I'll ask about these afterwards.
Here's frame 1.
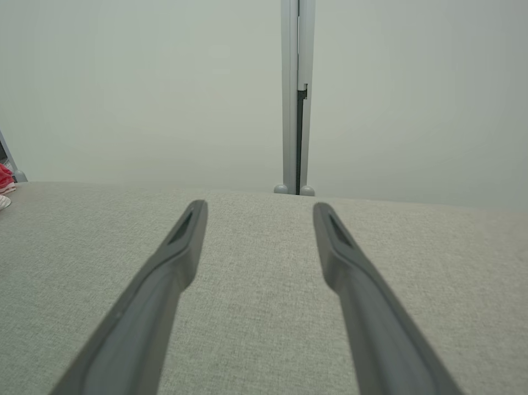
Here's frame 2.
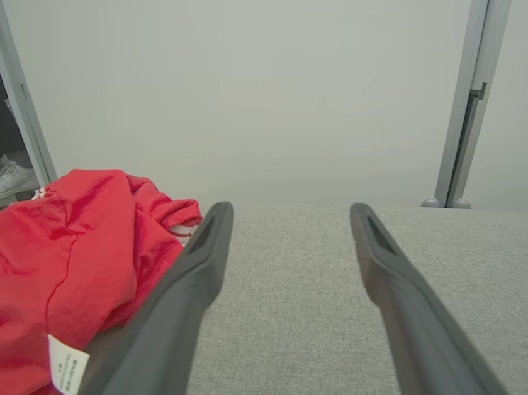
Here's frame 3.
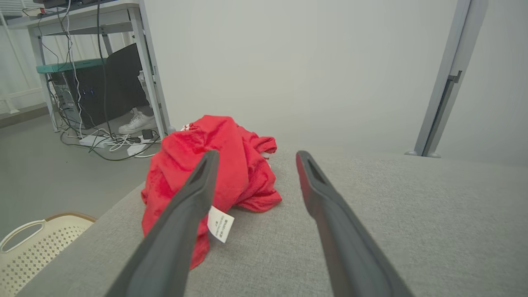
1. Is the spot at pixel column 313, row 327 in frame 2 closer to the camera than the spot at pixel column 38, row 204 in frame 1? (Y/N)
Y
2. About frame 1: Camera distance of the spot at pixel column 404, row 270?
26.6 centimeters
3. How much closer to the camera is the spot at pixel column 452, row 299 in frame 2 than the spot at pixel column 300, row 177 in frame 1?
45.7 centimeters
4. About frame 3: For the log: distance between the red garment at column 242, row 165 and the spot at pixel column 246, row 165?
2.2 centimeters
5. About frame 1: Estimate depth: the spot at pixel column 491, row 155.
57.4 centimeters
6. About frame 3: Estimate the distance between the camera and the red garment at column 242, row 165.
25.2 centimeters
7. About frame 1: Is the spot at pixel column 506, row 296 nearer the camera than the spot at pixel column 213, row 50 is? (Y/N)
Y
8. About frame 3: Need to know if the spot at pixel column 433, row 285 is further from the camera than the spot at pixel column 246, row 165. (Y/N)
N
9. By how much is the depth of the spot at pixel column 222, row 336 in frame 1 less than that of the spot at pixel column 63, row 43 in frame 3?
116.5 centimeters
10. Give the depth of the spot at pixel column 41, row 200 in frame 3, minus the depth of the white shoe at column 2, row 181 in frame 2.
-50.1 centimeters
